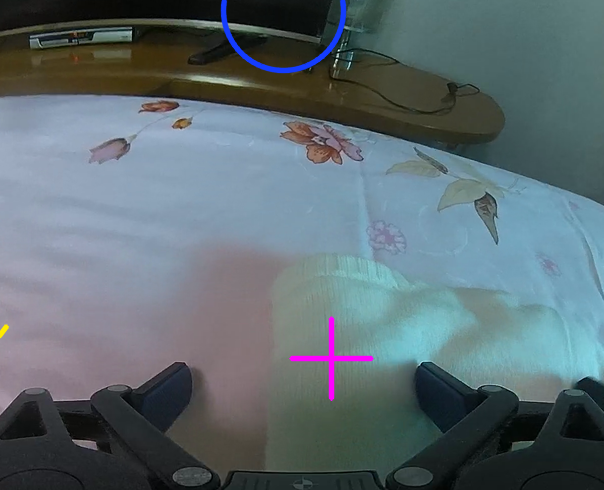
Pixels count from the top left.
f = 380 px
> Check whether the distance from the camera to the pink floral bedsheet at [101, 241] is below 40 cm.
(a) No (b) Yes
b
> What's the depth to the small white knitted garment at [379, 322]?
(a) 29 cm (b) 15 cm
b
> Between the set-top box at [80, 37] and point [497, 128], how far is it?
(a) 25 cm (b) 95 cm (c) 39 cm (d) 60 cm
b
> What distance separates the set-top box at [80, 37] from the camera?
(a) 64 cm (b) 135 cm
a
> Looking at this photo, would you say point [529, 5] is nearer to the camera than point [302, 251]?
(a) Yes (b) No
b
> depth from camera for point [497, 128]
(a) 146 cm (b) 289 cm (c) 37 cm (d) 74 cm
d
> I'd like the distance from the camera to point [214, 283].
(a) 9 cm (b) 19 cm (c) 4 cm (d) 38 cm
b
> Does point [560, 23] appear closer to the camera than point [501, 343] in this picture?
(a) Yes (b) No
b
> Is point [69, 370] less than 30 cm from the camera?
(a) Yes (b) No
a
